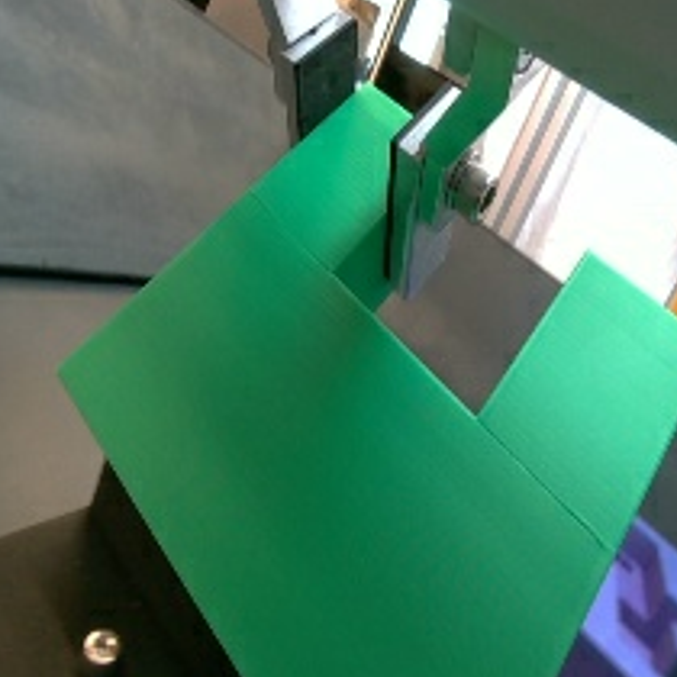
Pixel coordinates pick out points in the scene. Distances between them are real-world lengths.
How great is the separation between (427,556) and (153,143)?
14.78 inches

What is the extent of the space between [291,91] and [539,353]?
0.079m

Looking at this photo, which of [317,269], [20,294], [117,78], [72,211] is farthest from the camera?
[117,78]

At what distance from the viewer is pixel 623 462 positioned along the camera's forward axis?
96 millimetres

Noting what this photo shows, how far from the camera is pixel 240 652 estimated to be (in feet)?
0.281

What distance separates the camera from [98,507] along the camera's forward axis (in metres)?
0.192

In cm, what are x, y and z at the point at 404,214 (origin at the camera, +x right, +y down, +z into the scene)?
(1.6, -2.2, 11.8)

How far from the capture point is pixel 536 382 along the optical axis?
0.103 m

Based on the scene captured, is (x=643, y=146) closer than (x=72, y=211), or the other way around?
(x=72, y=211)

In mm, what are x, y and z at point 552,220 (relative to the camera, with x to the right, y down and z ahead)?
(269, -111, 625)

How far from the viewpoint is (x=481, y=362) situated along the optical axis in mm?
551

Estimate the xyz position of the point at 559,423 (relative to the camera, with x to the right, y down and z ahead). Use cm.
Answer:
(4.4, 1.3, 9.9)

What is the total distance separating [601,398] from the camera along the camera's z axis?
10.1 centimetres

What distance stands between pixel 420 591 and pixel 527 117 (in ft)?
2.017

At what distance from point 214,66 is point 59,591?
1.354 ft

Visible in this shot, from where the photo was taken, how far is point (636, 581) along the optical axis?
368 mm

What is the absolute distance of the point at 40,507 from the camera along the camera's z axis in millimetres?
192

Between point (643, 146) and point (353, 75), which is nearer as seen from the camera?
point (353, 75)

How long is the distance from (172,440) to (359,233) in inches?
2.17

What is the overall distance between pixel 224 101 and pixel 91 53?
0.475 feet

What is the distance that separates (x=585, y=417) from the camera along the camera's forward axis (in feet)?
0.325

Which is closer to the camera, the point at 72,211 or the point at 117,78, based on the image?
the point at 72,211

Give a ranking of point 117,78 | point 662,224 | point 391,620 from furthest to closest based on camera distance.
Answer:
point 662,224, point 117,78, point 391,620
